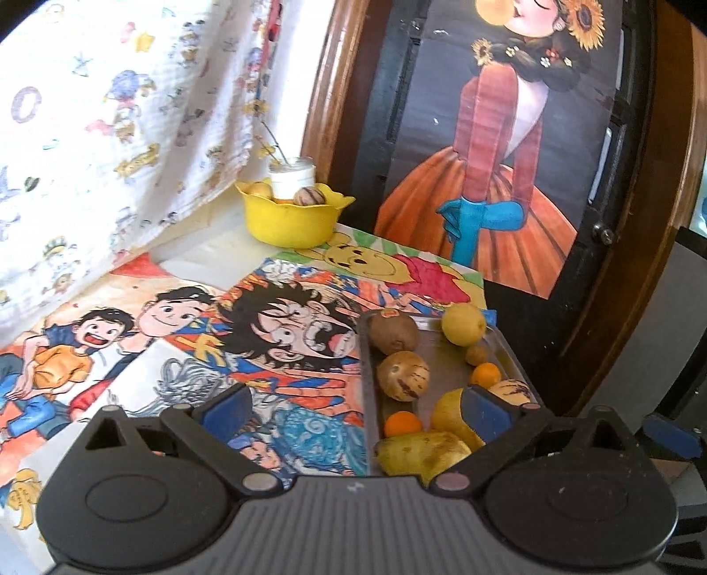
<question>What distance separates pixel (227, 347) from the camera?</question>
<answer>32.2 cm.</answer>
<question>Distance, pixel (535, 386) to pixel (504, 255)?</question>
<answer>54.0 cm.</answer>
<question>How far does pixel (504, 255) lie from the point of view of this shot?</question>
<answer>88.8 cm.</answer>
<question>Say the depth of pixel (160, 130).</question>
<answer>30.0 cm.</answer>
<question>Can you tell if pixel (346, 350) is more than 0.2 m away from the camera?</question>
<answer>Yes.</answer>
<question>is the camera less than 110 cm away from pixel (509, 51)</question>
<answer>Yes.</answer>
